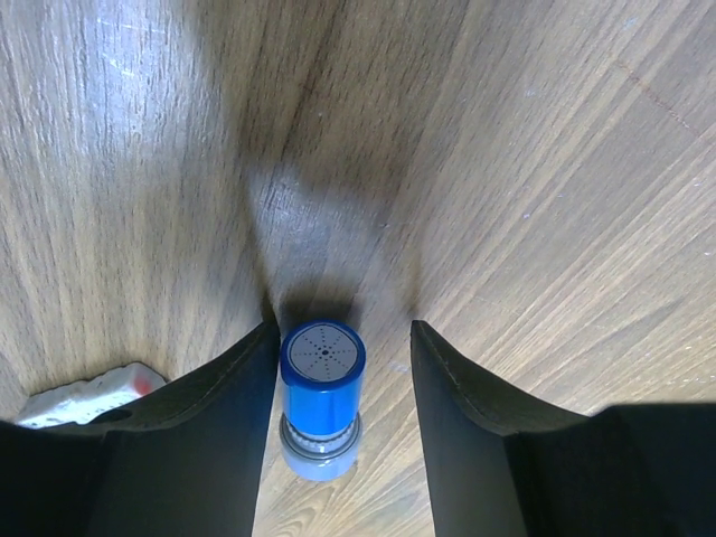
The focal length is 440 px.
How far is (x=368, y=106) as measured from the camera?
95 millimetres

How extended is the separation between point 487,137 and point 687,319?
132 mm

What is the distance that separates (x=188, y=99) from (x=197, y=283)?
0.058m

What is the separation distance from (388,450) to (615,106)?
205mm

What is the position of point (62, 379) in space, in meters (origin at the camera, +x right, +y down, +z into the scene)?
(-0.112, 0.041, 0.163)

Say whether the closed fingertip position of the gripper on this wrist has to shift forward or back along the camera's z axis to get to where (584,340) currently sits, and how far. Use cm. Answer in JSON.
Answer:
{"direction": "forward", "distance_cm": 2.8}

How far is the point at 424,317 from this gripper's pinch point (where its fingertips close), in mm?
29

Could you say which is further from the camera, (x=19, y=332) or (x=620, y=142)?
(x=19, y=332)

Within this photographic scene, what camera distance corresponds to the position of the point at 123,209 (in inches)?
4.30

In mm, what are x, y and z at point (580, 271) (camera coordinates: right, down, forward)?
(72, 0, 144)

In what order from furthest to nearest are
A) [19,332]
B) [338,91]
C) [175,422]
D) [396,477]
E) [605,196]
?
1. [396,477]
2. [19,332]
3. [605,196]
4. [338,91]
5. [175,422]

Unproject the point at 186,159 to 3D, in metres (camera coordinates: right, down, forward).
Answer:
(-0.040, -0.026, 0.100)

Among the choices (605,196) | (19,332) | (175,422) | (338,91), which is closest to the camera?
(175,422)

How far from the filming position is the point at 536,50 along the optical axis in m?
0.089

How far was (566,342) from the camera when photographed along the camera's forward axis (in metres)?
0.177

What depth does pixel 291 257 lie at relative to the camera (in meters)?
0.127

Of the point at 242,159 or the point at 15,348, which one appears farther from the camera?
the point at 15,348

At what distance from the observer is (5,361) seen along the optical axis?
152mm

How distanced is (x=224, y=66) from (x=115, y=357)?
116 mm

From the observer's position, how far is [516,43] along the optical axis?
0.088m

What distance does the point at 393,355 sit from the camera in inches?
6.74

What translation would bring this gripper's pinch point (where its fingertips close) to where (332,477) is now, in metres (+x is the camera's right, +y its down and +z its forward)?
(-0.005, 0.060, 0.019)

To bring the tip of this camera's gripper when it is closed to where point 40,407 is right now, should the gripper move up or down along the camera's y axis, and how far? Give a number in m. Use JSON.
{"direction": "down", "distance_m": 0.031}

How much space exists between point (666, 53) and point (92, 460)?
0.407ft

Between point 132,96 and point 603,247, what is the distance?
134 mm

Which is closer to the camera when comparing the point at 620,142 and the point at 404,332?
the point at 620,142

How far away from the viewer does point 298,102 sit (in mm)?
93
